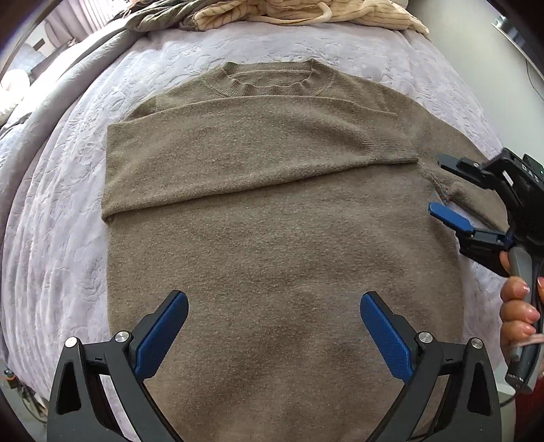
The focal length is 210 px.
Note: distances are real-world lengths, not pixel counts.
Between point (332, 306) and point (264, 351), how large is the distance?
7.0 cm

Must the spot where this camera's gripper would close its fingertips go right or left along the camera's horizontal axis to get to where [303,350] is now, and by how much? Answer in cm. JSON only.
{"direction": "right", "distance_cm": 2.7}

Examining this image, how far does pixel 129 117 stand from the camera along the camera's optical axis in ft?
0.714

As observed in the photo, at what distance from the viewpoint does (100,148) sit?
0.209 m

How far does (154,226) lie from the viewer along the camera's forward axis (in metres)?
0.186

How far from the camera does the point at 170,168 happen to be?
0.200 m

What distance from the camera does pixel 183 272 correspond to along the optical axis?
176mm

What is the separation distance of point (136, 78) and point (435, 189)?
0.489m

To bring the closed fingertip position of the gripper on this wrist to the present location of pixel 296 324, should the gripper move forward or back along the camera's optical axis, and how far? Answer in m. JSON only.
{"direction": "forward", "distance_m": 0.034}

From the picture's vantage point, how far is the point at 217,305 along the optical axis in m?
0.169

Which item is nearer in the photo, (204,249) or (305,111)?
(204,249)

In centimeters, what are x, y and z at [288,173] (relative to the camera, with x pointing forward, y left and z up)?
(19.7, -1.5, 5.5)

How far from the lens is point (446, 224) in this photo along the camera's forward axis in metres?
0.169

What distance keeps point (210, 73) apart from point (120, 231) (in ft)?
0.758

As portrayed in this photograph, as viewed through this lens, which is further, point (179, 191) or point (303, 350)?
point (179, 191)

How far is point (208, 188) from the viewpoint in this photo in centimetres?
19.3

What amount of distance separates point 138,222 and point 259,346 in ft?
0.554

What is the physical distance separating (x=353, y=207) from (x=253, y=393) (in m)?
0.201

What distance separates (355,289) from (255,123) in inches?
7.83

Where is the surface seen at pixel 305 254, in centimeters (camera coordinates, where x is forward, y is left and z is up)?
(18.1, -2.9, -2.1)

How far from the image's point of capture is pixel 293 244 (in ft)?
0.600

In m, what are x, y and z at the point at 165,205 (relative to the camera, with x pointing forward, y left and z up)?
(0.192, 0.108, 0.026)

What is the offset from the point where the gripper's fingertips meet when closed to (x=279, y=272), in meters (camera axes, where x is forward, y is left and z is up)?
(0.046, -0.006, -0.001)

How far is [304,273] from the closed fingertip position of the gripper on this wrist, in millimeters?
54
